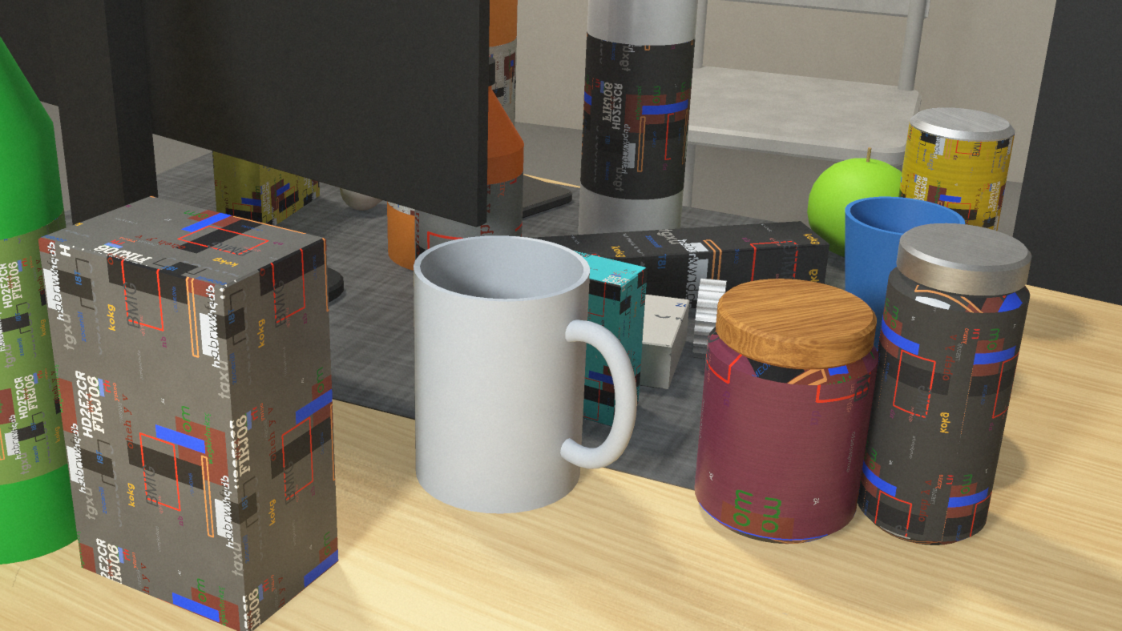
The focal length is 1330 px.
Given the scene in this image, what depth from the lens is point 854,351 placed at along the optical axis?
58.5 centimetres

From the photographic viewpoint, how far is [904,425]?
603 mm

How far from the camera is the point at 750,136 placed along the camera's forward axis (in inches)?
81.00

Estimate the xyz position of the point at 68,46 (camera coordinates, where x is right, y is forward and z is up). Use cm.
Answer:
(-29.1, 78.7, 15.9)

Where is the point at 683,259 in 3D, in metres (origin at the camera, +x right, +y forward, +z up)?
(0.078, 0.852, 0.036)

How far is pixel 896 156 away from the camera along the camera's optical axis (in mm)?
2011

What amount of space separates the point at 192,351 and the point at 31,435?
0.117m

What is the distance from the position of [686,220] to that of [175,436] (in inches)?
22.55

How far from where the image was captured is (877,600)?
0.584 meters

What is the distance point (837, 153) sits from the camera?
2.026 m

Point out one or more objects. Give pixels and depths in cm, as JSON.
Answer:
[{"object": "mug", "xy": [508, 374], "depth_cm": 60.6}, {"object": "box", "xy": [196, 404], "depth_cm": 51.1}]

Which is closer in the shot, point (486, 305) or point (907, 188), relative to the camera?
point (486, 305)

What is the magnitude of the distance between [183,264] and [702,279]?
36.7cm

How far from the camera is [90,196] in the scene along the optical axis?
2.695ft

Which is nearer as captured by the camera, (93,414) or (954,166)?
(93,414)

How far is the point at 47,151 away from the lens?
1.786 feet

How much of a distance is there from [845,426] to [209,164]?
68.7 centimetres

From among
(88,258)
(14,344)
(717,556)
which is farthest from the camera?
(717,556)
